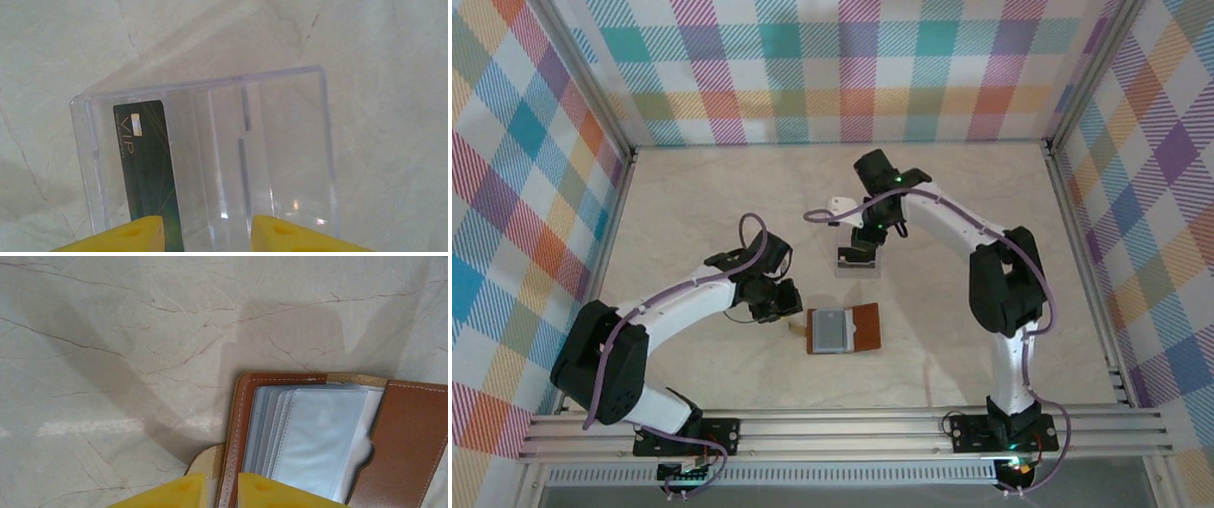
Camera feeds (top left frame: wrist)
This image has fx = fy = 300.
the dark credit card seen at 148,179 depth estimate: 14.5 cm
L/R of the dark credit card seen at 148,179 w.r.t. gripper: left
